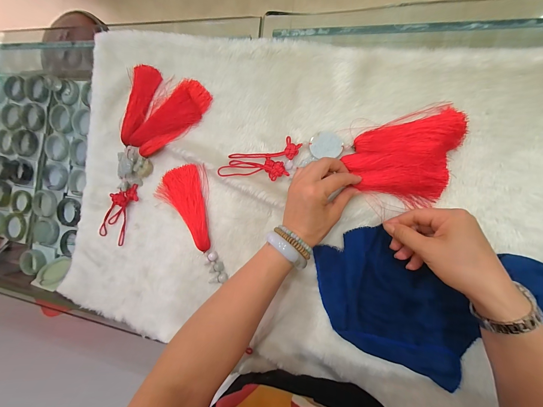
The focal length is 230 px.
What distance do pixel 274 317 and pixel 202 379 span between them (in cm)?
14.3

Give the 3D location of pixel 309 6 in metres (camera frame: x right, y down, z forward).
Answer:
(0.198, -1.014, 1.209)

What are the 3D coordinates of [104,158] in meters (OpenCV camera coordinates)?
(-0.317, -0.085, 0.444)

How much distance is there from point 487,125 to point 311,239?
27.7cm

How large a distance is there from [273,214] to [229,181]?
9.1cm

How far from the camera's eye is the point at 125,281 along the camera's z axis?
0.453 m

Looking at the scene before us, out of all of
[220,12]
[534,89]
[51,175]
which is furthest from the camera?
[220,12]

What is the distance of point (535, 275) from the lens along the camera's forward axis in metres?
0.294

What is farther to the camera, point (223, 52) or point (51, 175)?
point (51, 175)

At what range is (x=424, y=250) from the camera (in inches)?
9.97

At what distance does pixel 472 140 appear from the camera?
316 millimetres

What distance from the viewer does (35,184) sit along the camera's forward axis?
2.084 feet

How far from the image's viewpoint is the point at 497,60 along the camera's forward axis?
299 millimetres

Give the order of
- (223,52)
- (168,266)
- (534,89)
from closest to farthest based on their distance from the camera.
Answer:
(534,89) → (223,52) → (168,266)

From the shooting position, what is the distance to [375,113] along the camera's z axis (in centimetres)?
34.3

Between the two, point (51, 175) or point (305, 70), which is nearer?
point (305, 70)

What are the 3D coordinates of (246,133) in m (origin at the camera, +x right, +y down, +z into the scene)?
(-0.042, -0.117, 0.391)

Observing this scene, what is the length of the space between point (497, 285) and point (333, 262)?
0.179 m

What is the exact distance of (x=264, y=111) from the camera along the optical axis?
1.250ft

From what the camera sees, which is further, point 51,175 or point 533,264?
point 51,175

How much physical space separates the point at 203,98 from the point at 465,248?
1.366 ft

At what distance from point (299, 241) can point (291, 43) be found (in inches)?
11.97

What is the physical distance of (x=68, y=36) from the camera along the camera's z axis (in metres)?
0.871
